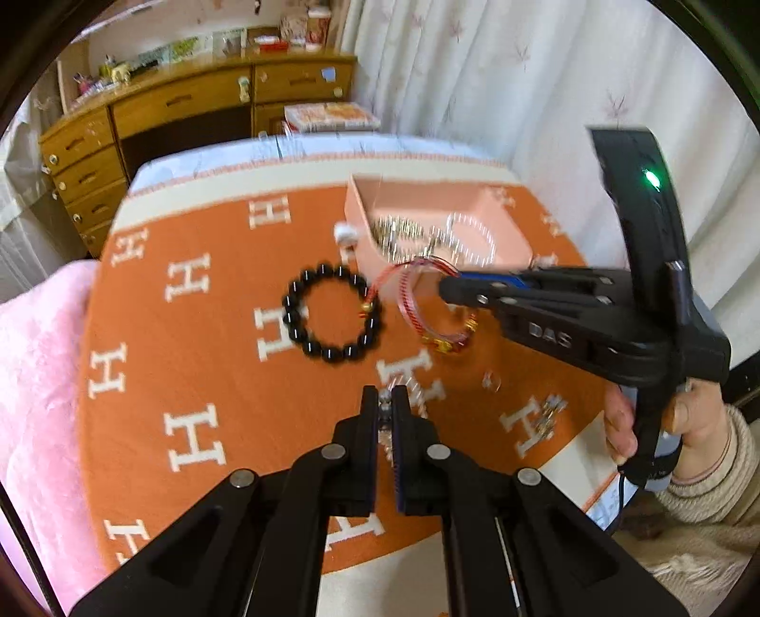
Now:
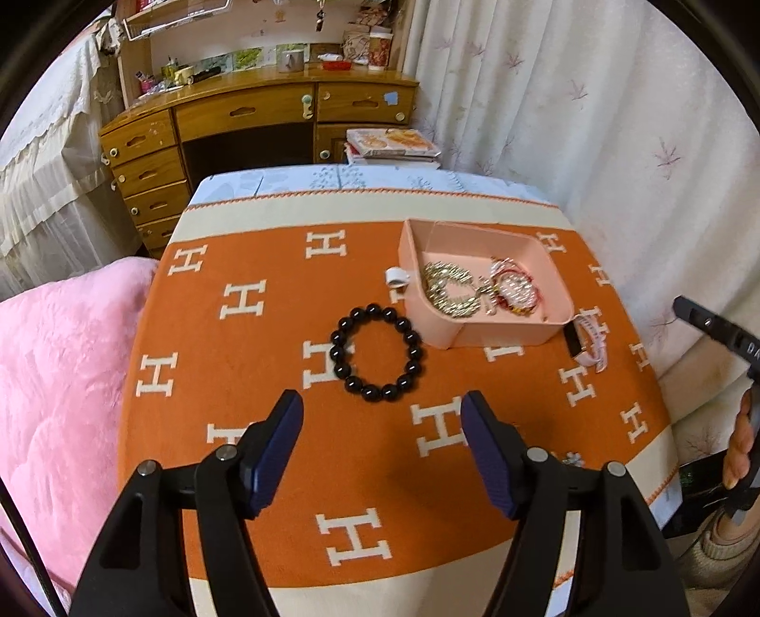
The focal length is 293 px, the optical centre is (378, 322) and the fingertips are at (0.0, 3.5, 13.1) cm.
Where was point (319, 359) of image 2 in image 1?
[272, 327]
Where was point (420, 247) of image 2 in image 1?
[367, 205]
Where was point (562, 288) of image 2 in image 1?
[517, 237]
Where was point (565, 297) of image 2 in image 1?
[521, 245]
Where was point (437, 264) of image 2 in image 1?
[386, 219]
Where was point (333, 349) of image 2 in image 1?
[286, 315]
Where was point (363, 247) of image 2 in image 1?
[308, 211]
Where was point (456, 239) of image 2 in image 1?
[403, 195]
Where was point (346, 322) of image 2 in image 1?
[296, 285]
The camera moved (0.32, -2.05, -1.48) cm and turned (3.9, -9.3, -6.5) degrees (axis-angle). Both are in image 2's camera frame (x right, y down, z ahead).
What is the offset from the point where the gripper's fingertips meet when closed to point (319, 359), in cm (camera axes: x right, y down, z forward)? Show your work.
In image 1: (272, 327)
Lens distortion: small
Without the rotation = (272, 327) rotated by (-3.9, 9.3, 6.5) degrees = (322, 337)
Parallax in y = 337 - 359 = -22 px
Pixels from centre = 337 - 322 = 15 px
Depth = (focal length · move down - pixels from centre · move ahead) / parallax = (293 · (-2.05) - 15 · (-1.48)) / (-22) = (-600.65 - (-22.2)) / (-22) = -578.45 / (-22) = 26.3 cm
Right of the camera ≈ -5.4 cm
Down from the camera ≈ 3.5 cm
From the fingertips = (right, down, depth) - fingertips = (-5.4, 3.5, 26.3) - (0.0, 3.5, 13.1) = (-5.4, 0.0, 13.2) cm
Between the fingers? no
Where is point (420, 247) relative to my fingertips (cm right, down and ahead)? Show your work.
In image 1: (367, 205)
Lens distortion: too large to triangulate
Estimated depth ≈ 33.4 cm
Right of the camera ≈ 4.9 cm
Down from the camera ≈ -8.8 cm
From the fingertips = (right, down, depth) - fingertips = (4.9, -8.8, 33.4) - (0.0, 3.5, 13.1) = (4.9, -12.3, 20.3) cm
Between the fingers? no
